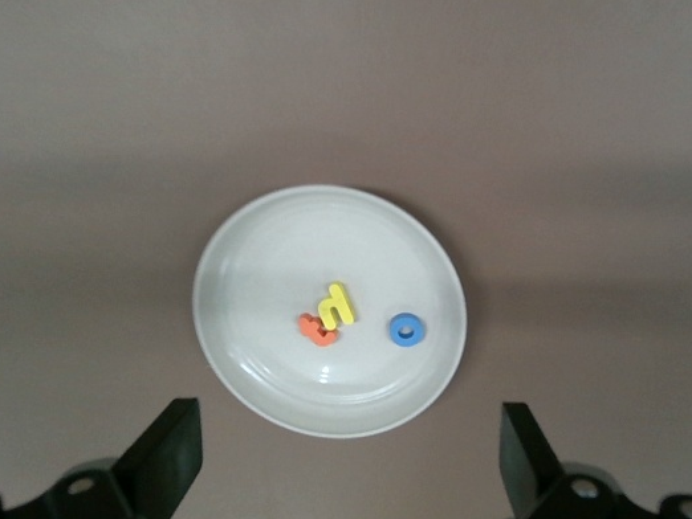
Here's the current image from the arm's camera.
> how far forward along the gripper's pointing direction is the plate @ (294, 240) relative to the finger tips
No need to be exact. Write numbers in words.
Twenty-one centimetres.
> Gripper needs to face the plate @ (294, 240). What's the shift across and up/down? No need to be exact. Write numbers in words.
Left six centimetres, up three centimetres.
